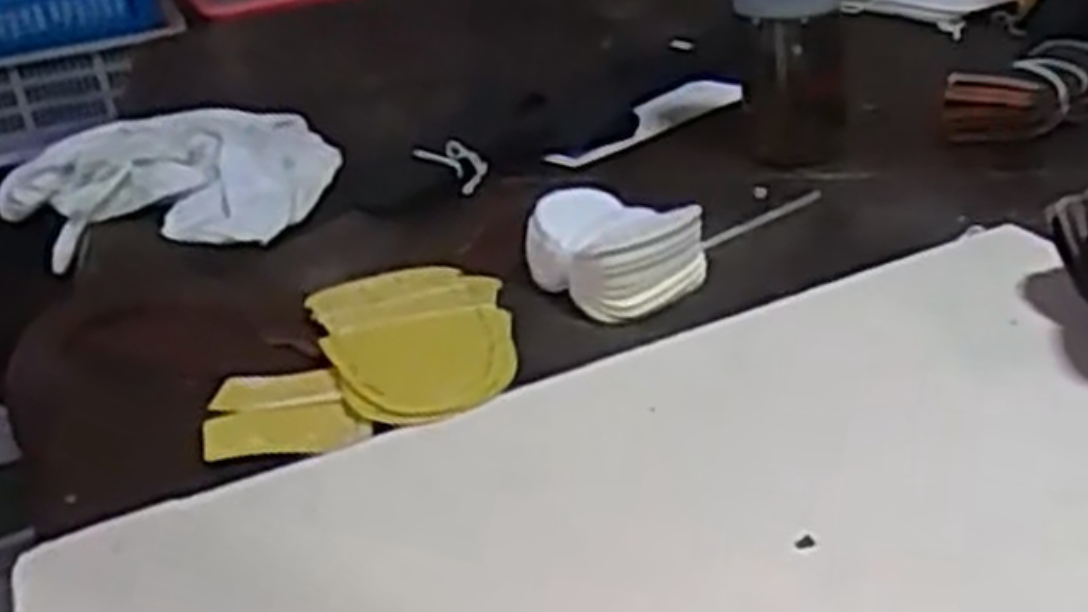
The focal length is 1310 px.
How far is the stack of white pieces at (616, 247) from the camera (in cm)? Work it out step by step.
Edges: (525, 255), (707, 256)
True size ~ 11.0 cm
Size in the image = sqrt((707 - 525)**2 + (256 - 255)**2) = 182 px
Depth = focal length * true size / size in the image = 1310 * 11.0 / 182 = 79.2 cm
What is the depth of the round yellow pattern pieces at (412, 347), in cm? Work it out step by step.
Edges: (330, 371), (510, 315)
True size ~ 10.7 cm
Size in the image = sqrt((510 - 330)**2 + (371 - 315)**2) = 189 px
Depth = focal length * true size / size in the image = 1310 * 10.7 / 189 = 74.2 cm
